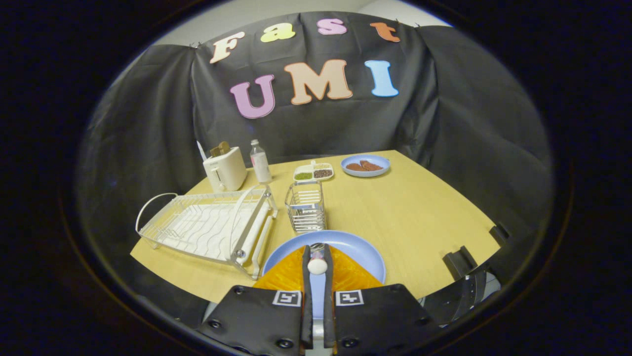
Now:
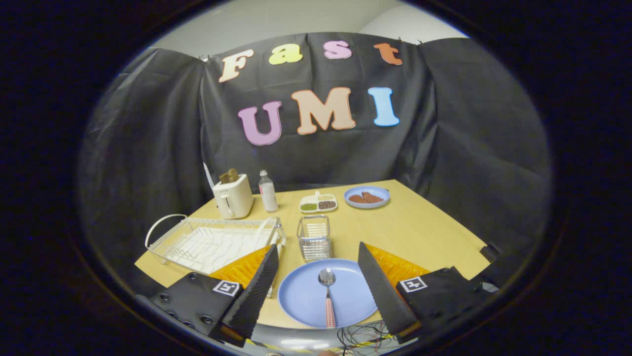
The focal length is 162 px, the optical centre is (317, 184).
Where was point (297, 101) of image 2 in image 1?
[291, 73]
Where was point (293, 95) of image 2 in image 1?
[286, 67]
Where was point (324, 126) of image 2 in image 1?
[319, 96]
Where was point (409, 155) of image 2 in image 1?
[409, 126]
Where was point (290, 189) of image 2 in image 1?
[285, 160]
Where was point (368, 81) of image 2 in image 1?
[365, 55]
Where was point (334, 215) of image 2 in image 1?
[330, 184]
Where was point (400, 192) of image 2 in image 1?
[401, 161]
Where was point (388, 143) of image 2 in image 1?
[387, 113]
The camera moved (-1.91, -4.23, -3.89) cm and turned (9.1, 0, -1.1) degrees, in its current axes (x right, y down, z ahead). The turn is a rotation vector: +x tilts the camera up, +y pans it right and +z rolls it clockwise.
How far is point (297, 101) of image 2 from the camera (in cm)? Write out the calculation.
Same point in image 1: (291, 73)
Lens distortion: too large to triangulate
Depth ≈ 86.9 cm
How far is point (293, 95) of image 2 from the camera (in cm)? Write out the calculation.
Same point in image 1: (286, 67)
Lens distortion: too large to triangulate
Depth ≈ 85.4 cm
